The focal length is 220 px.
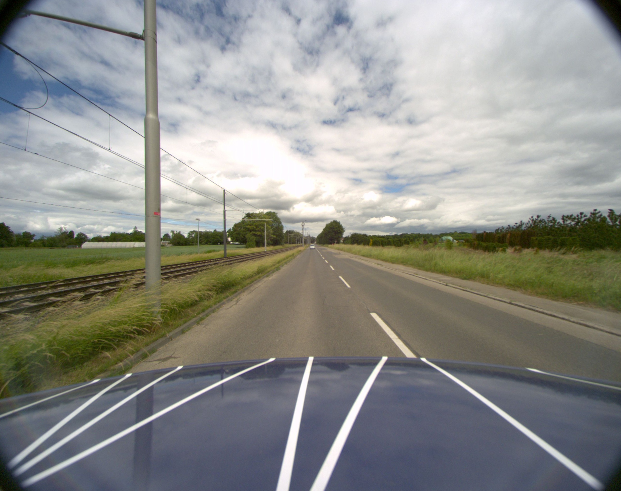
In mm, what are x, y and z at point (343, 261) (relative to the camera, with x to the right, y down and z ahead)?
(3105, 1340, 20978)

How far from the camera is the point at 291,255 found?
93.8 ft

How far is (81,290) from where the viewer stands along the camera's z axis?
9.02 meters

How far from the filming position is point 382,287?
336 inches

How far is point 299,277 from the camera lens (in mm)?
11622

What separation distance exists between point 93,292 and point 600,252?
34.1 meters

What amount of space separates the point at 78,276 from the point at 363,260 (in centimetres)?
2148

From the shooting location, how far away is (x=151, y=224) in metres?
3.87

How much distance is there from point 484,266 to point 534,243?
25083 millimetres

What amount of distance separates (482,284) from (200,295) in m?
9.56

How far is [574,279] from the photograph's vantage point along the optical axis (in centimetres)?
736

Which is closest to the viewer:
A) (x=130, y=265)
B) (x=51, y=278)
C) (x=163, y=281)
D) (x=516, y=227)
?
(x=163, y=281)

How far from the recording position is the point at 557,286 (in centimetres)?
630

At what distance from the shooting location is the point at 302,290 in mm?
8274

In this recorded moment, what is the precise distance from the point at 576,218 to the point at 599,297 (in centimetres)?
3051

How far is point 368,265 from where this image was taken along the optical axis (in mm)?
17382

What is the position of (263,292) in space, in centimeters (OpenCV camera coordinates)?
(-180, 166, 820)

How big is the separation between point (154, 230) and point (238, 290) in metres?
4.40

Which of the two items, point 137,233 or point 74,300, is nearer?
point 137,233

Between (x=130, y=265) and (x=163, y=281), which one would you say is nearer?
(x=163, y=281)

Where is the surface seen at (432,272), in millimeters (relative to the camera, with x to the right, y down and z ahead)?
(6477, 1329, 11744)

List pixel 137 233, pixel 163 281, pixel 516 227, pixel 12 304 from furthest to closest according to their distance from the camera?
pixel 516 227, pixel 163 281, pixel 12 304, pixel 137 233

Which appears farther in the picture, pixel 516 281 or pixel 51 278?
pixel 51 278
